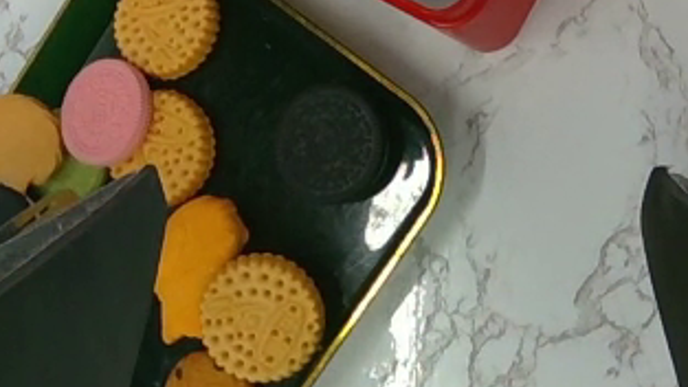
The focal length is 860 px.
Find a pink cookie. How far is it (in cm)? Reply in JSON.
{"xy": [108, 111], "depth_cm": 34.8}
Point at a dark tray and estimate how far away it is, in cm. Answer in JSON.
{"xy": [273, 56], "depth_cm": 34.8}
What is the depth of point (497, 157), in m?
0.318
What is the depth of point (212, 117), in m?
0.354
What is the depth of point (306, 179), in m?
0.323
